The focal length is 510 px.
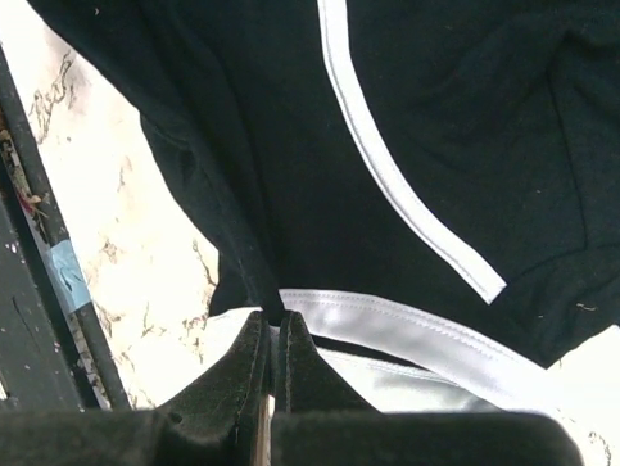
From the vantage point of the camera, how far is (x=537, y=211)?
6.53 inches

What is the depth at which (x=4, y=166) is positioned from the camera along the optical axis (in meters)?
0.24

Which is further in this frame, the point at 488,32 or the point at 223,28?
the point at 223,28

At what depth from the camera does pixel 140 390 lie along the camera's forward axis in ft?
0.76

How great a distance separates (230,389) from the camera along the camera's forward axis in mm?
87

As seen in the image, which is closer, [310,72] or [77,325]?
[310,72]

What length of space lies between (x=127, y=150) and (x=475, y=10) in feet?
0.45

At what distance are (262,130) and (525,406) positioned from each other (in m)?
0.14

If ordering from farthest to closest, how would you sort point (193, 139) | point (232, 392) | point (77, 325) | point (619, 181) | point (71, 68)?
point (77, 325) → point (71, 68) → point (193, 139) → point (619, 181) → point (232, 392)

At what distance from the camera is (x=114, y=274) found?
22.1 cm

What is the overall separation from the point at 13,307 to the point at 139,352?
0.07 m

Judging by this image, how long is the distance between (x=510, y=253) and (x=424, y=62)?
6.9 cm

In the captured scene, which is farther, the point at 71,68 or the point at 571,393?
the point at 71,68

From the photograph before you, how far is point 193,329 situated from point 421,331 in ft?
0.32

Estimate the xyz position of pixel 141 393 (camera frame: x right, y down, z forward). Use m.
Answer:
(-0.079, 0.076, 0.232)

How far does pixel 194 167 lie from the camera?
0.19m

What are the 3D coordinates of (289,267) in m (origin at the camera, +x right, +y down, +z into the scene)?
(-0.008, 0.013, 0.191)

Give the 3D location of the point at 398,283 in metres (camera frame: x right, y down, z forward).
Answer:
(0.032, 0.018, 0.185)

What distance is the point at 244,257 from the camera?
18.3cm

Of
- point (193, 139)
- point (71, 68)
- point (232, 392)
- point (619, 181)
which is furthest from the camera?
point (71, 68)

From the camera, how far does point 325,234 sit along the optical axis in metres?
0.19

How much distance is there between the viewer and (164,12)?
0.593ft

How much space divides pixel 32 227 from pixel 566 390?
0.24 m
